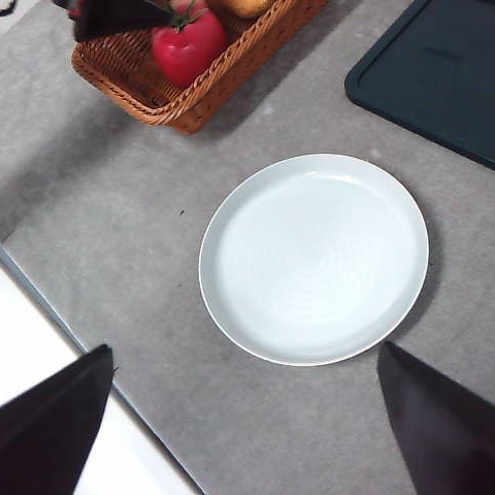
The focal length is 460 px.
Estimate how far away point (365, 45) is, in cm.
46.7
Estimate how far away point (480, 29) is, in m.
0.425
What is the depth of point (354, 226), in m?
0.384
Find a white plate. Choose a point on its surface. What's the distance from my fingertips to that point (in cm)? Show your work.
Where the fingertips would meet: pixel (249, 357), depth ≈ 12.3 cm
White plate: pixel (312, 258), depth ≈ 38.4 cm
Forward = object depth - fingertip depth = 38.4 - 12.3 = 26.1 cm
Right of the fingertips ≈ 5.5 cm
Down from the fingertips ≈ -2.0 cm
Total distance = sqrt(forward^2 + right^2 + down^2) = sqrt(26.1^2 + 5.5^2 + (-2.0)^2) = 26.7 cm
